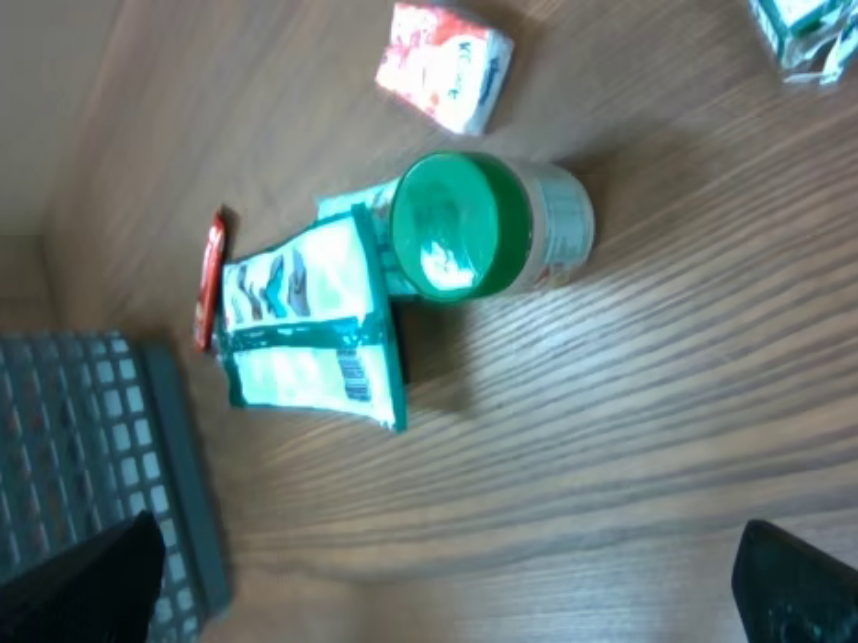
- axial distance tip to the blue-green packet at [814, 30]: 6.3 inches
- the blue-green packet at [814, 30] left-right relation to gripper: right
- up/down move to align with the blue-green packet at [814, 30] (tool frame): 3.2 inches up
